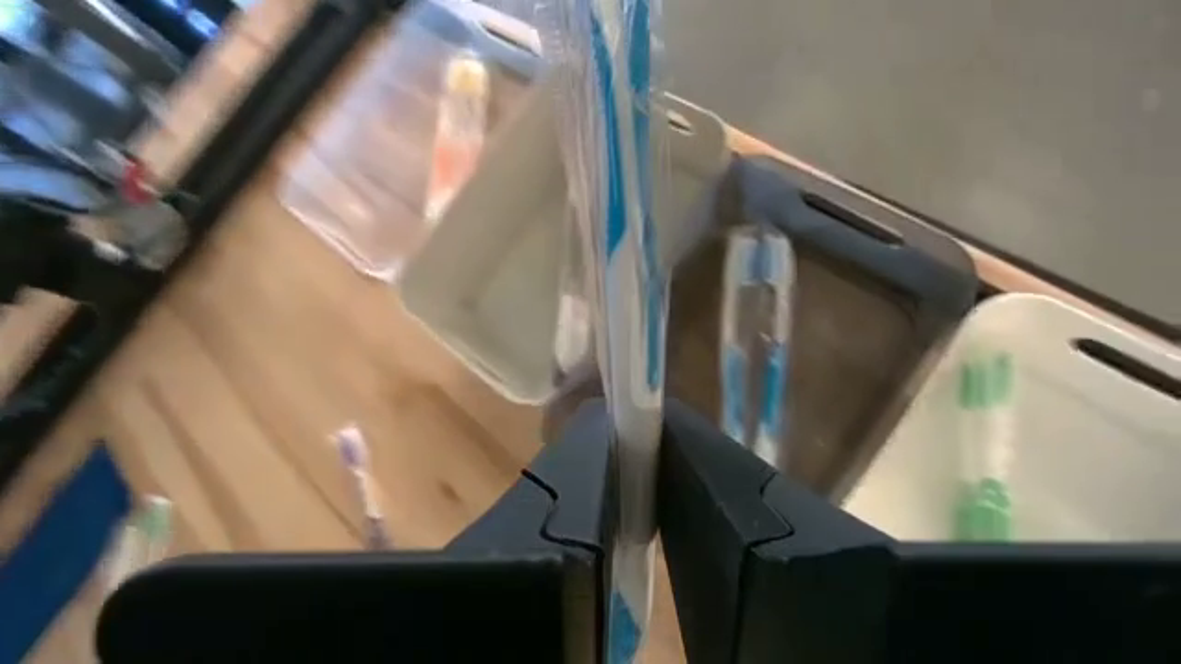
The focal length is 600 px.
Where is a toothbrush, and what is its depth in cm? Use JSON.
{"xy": [761, 257], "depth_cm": 35.3}
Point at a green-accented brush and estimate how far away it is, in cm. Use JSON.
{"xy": [986, 371], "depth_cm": 29.6}
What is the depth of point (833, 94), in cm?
39.7
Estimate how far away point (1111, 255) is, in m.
0.318
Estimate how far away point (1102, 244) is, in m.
0.320
